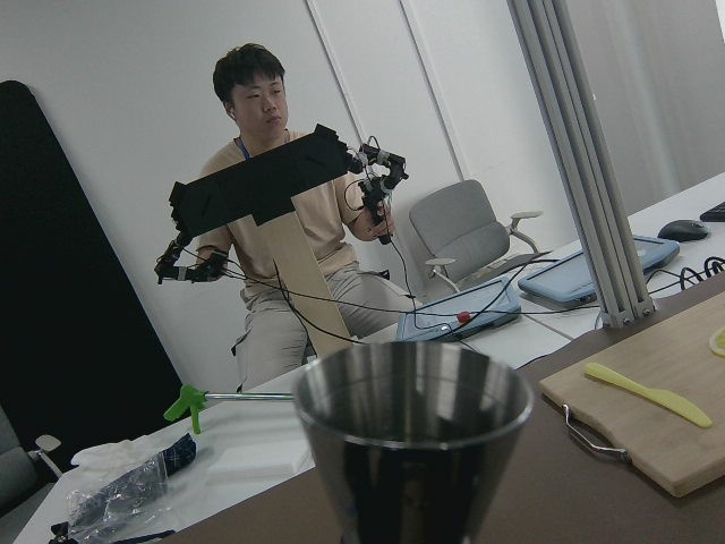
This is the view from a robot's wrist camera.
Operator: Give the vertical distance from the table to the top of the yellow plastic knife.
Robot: 2.1 cm.
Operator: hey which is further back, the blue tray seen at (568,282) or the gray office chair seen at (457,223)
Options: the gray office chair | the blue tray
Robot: the gray office chair
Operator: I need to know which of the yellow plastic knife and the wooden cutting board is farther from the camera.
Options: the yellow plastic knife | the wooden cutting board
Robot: the yellow plastic knife
